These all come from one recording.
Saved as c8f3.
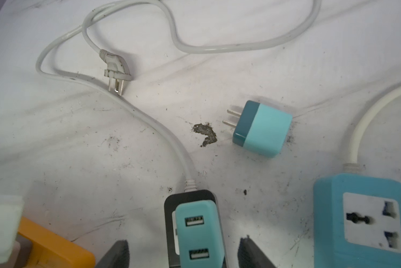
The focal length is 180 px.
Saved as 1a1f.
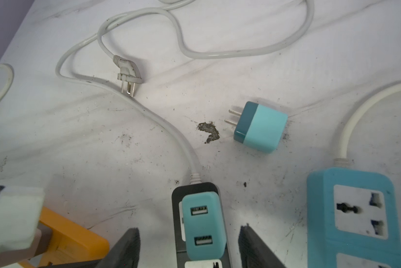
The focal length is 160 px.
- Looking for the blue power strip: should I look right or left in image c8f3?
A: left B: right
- B
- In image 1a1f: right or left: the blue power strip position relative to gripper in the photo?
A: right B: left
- A
